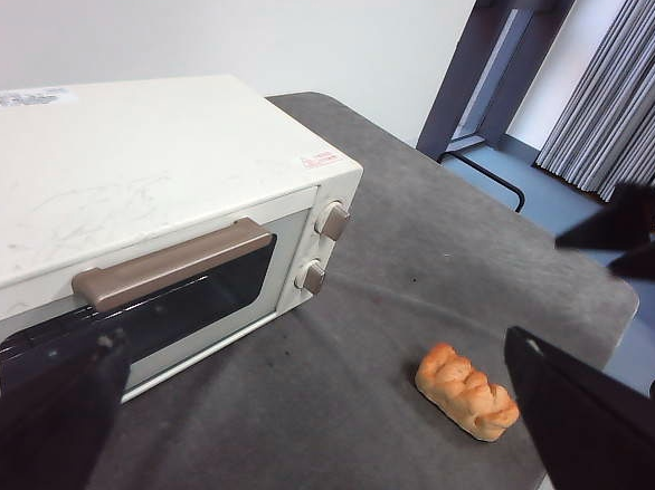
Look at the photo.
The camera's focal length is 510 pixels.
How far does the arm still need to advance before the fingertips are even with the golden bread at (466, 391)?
~32cm
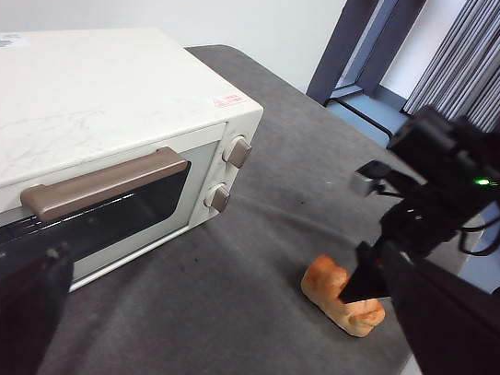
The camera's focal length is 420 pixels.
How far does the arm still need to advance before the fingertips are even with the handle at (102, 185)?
~18cm
